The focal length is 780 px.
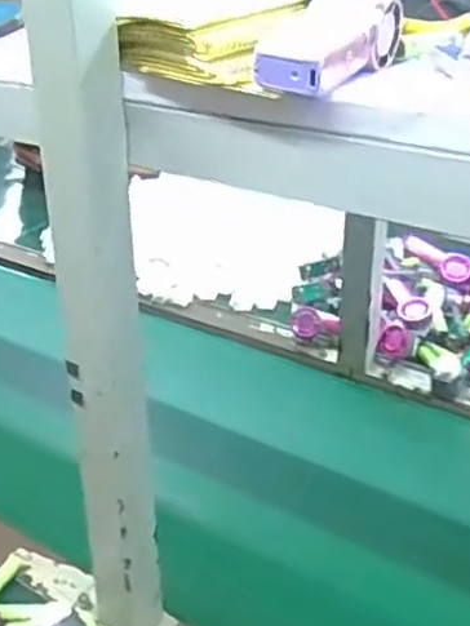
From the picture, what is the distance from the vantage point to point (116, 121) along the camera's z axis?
45.1cm

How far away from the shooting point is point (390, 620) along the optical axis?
83.0 cm

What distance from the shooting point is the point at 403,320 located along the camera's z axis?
38.49 inches

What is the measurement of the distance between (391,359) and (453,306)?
11.8 cm

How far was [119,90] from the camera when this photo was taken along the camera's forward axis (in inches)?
17.71

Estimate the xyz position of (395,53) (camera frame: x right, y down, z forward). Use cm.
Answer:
(9.0, -14.5, 42.9)

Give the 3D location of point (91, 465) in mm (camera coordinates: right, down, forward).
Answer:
(-103, 107, 559)

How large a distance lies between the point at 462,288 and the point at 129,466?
2.092 feet

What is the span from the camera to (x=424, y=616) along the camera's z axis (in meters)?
0.826

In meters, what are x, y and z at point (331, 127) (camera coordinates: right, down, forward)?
(0.048, -0.093, 0.385)

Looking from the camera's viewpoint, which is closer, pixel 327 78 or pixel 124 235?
pixel 327 78

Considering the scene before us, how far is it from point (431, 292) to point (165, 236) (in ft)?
1.429

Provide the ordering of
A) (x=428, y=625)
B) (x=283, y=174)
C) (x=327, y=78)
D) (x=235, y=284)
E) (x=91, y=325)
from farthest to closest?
(x=235, y=284) → (x=428, y=625) → (x=91, y=325) → (x=283, y=174) → (x=327, y=78)

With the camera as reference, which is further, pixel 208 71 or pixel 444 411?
pixel 444 411

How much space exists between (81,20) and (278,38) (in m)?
0.107

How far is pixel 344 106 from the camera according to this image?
0.375 meters

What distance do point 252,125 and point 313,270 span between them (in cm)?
71.6

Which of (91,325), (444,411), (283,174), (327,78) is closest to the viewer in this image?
(327,78)

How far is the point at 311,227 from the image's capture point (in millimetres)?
1233

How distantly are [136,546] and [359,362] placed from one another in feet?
1.466

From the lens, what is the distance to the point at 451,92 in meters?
0.373

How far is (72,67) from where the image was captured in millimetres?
416

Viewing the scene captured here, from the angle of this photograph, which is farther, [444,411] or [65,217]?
[444,411]
